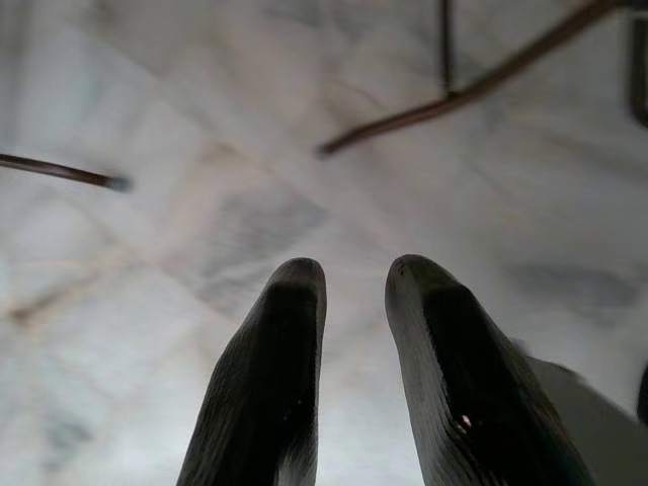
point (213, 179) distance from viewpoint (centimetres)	76
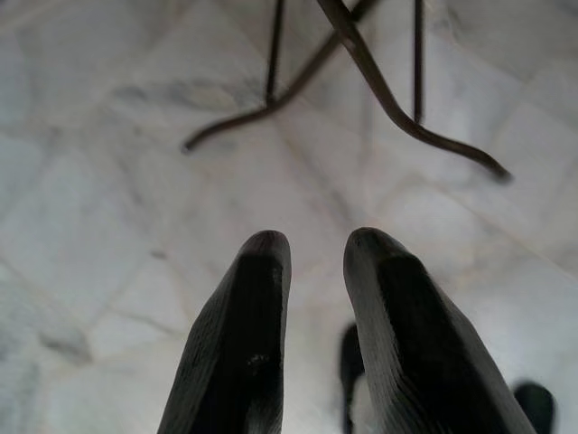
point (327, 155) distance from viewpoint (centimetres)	76
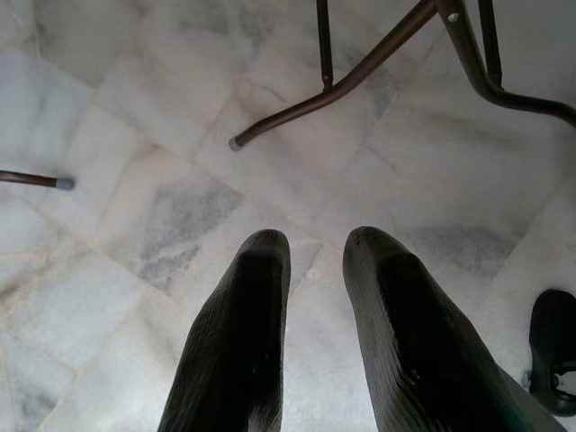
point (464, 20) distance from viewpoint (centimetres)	34
